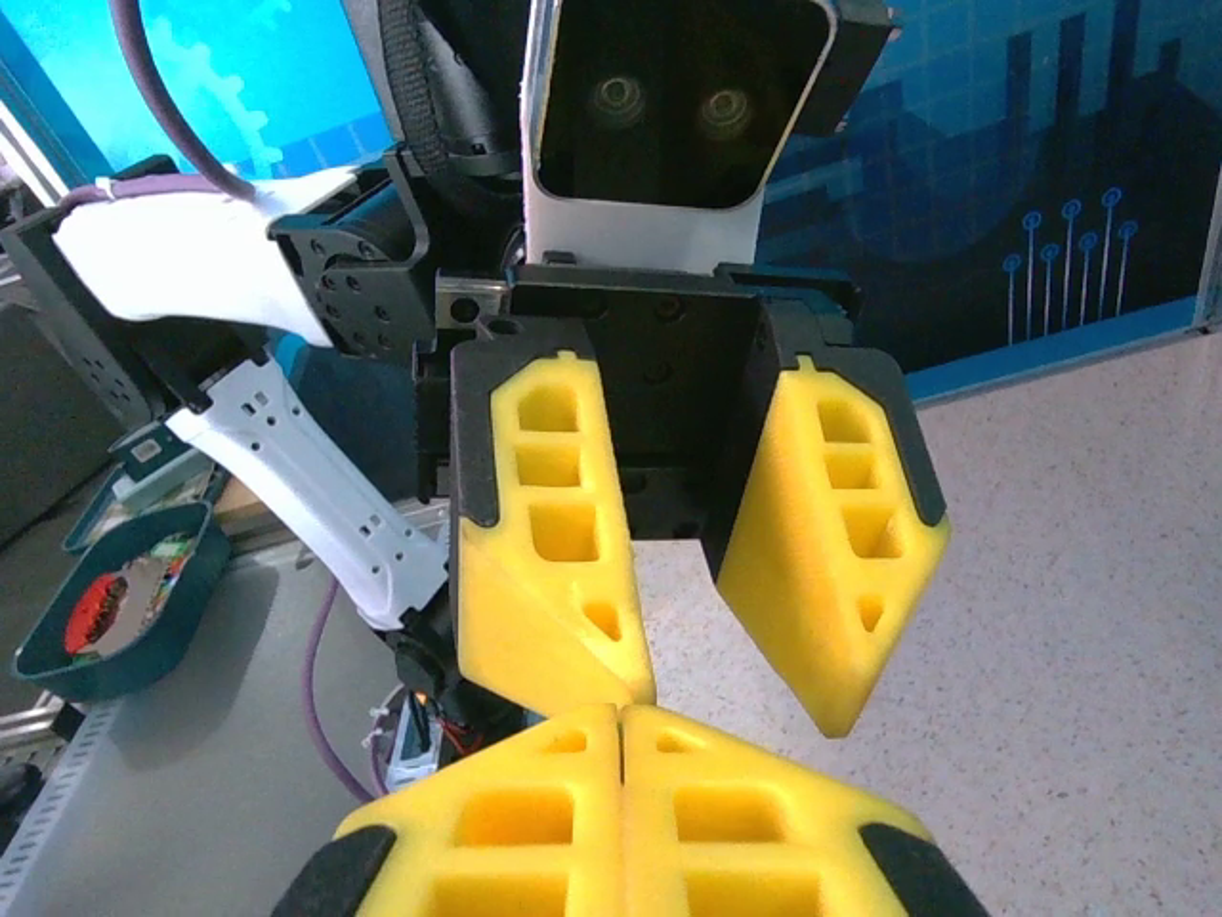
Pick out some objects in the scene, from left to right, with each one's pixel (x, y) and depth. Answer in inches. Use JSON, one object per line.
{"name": "teal plastic tray", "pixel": [41, 660], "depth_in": 30.6}
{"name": "teal plastic tray", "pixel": [77, 541], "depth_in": 37.5}
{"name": "red round object", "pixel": [94, 612], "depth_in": 32.4}

